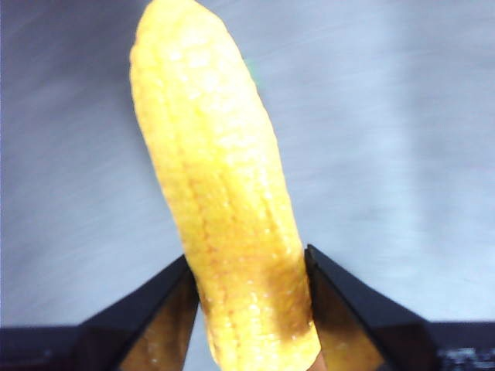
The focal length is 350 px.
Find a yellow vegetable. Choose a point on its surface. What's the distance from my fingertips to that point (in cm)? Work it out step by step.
Where the fingertips would meet: at (253, 256), depth ~ 13.3 cm
Yellow vegetable: at (206, 129), depth ~ 9.3 cm
Ahead = object depth - fingertip depth = 9.3 - 13.3 = -4.0 cm
Right of the fingertips ~ -1.2 cm
Down from the fingertips ~ -4.2 cm
Total distance = sqrt(ahead**2 + right**2 + down**2) = sqrt((-4.0)**2 + (-1.2)**2 + (-4.2)**2) = 5.9 cm
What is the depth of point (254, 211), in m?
0.097
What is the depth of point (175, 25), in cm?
9.4
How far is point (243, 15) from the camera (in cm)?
27.0
